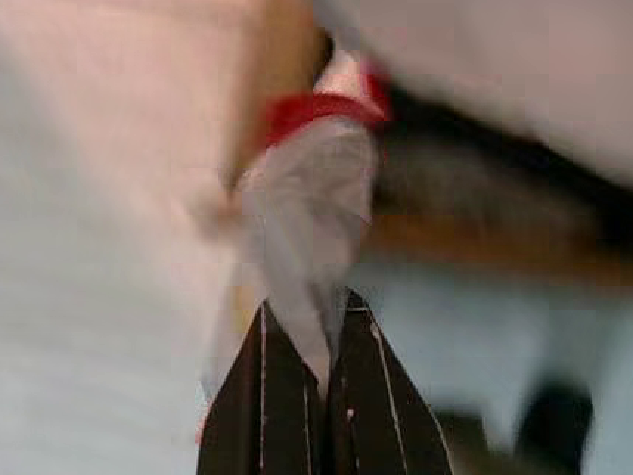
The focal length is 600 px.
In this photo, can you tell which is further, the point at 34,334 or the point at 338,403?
the point at 34,334

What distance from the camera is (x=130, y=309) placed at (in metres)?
0.588

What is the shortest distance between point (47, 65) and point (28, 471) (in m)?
0.412

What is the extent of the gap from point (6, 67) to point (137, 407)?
0.369 metres

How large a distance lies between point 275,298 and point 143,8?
0.585 metres

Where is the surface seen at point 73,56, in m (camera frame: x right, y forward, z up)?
(-0.245, 0.587, 0.182)

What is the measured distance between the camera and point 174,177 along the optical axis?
59.2 centimetres

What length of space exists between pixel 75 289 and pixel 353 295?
0.559m

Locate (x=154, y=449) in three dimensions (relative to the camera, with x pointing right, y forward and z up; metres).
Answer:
(-0.162, 0.590, -0.212)

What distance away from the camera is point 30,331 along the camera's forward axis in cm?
58.6

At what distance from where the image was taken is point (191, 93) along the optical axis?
1.938 feet

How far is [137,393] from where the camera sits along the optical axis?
1.933 ft

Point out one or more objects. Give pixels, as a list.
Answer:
- bag (303, 201)

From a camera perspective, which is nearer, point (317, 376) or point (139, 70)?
point (317, 376)

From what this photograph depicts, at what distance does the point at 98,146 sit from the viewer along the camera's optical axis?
1.927 feet

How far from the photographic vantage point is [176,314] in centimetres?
59.1

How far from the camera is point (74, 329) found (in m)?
0.588

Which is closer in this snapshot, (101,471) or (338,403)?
(338,403)
